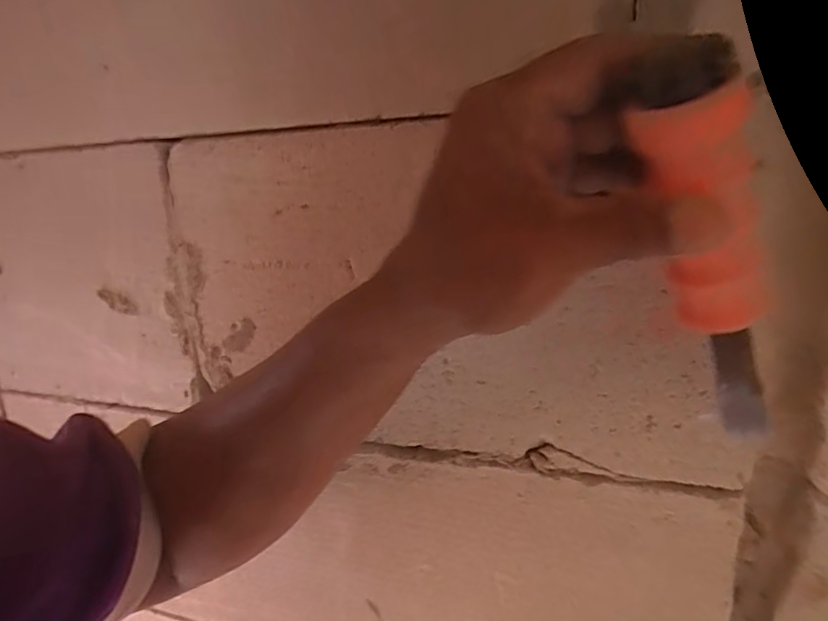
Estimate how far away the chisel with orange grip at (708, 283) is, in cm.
19.3
